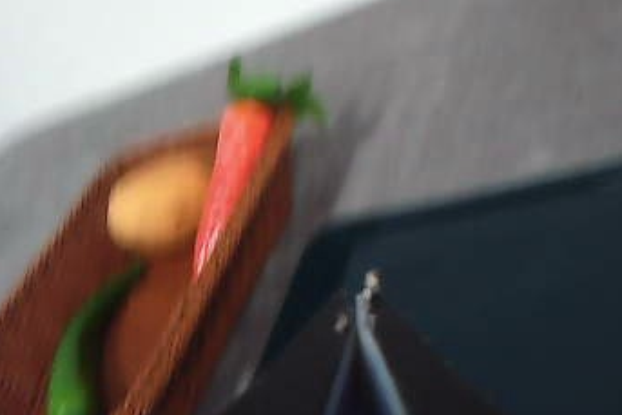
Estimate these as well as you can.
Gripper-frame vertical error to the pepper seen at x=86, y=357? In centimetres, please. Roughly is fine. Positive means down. 24
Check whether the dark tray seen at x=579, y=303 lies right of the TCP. Yes
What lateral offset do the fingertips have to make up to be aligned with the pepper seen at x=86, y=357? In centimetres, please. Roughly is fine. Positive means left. 17
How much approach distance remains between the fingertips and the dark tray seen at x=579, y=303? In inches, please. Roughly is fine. 9
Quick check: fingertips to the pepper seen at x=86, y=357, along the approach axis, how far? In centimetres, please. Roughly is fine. 33
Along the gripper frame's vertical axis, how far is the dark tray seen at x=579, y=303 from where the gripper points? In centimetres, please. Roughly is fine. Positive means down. 13
